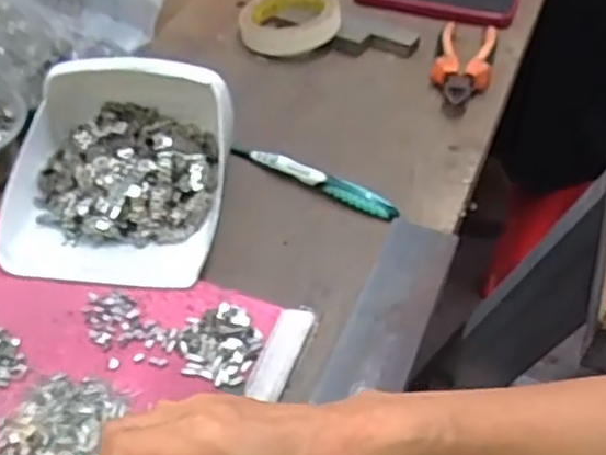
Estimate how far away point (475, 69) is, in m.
0.70
